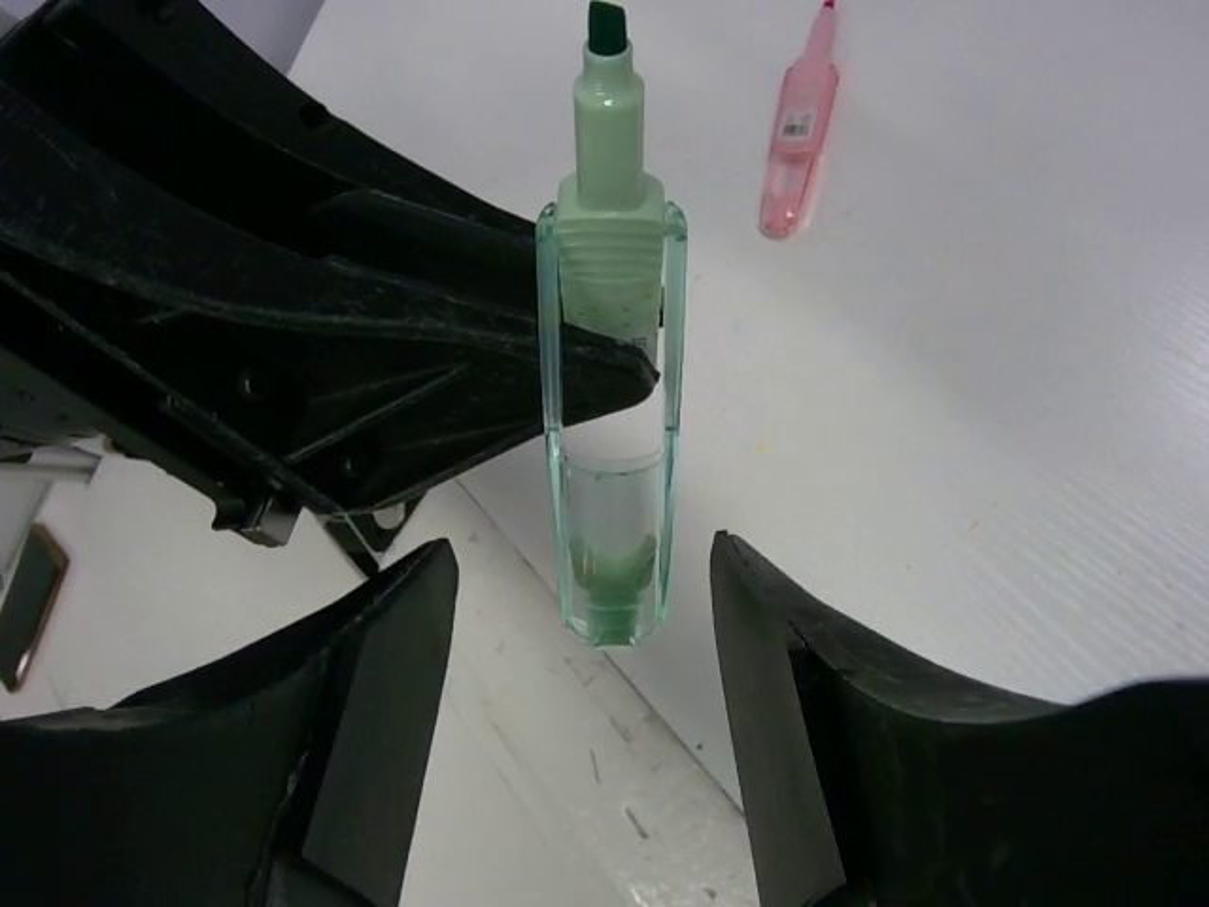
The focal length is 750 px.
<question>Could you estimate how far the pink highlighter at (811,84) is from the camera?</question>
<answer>I'd say 360 millimeters.</answer>
